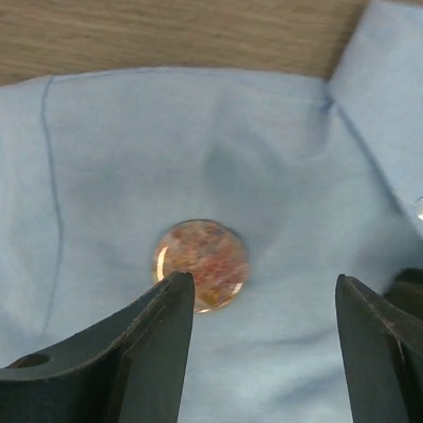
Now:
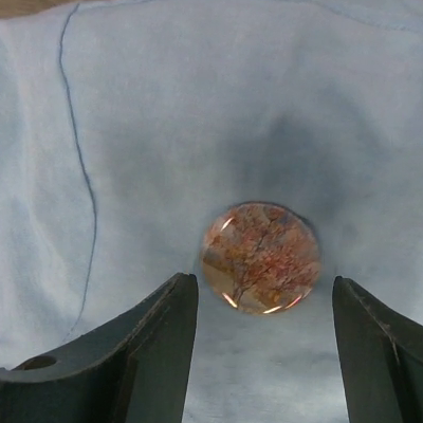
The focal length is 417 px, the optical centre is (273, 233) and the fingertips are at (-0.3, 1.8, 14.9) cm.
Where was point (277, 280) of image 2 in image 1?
[215, 280]
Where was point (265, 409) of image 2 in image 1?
[212, 396]
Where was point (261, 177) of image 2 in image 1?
[198, 199]
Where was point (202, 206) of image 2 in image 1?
[152, 226]
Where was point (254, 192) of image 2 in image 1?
[193, 212]
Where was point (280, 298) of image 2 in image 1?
[219, 296]
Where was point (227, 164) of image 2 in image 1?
[172, 190]
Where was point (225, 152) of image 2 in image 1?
[170, 180]
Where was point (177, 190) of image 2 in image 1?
[132, 213]
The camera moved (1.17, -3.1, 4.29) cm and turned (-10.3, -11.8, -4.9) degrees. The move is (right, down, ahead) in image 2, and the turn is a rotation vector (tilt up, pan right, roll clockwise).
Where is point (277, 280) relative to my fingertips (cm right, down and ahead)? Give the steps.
Match in image 1: (215, 280)
Lens distortion: small
With the camera's turn undone = (215, 280) rotated by (10.3, 11.8, 4.9) degrees = (301, 203)
Shift in y = 203 − 280 = -77 px
Pixels from centre = 203 − 233 = -30 px
Depth = (focal length × move down − pixels from centre × move ahead) / shift = (417 × (-3.1) − (-30) × 4.29) / (-77) = (-1292.7 − (-128.7)) / (-77) = -1164 / (-77) = 15.1 cm
Right of the camera = (x − centre x) × depth / focal length = (277 − 273) × 15.1 / 417 = 0.1 cm
Down from the camera = (y − centre y) × depth / focal length = (280 − 233) × 15.1 / 417 = 1.7 cm
Offset = (right, down, depth) − fingertips = (0.1, 1.7, 15.1) − (-0.3, 1.8, 14.9) = (0.4, -0.1, 0.2) cm
Would the fingertips close on that exact spot? yes
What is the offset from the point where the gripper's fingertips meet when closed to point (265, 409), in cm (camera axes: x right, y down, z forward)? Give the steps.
Match in image 1: (212, 396)
Lens distortion: small
With the camera's turn undone = (212, 396) rotated by (10.3, 11.8, 4.9) degrees = (290, 311)
Shift in y = 311 − 409 = -98 px
Pixels from centre = 311 − 233 = 78 px
Depth = (focal length × move down − pixels from centre × move ahead) / shift = (417 × (-3.1) − 78 × 4.29) / (-98) = (-1292.7 − 334.62) / (-98) = -1627.32 / (-98) = 16.6 cm
Right of the camera = (x − centre x) × depth / focal length = (265 − 273) × 16.6 / 417 = -0.3 cm
Down from the camera = (y − centre y) × depth / focal length = (409 − 233) × 16.6 / 417 = 7.0 cm
Offset = (right, down, depth) − fingertips = (-0.3, 7.0, 16.6) − (-0.3, 1.8, 14.9) = (0.0, 5.2, 1.7) cm
Would the fingertips close on that exact spot? no
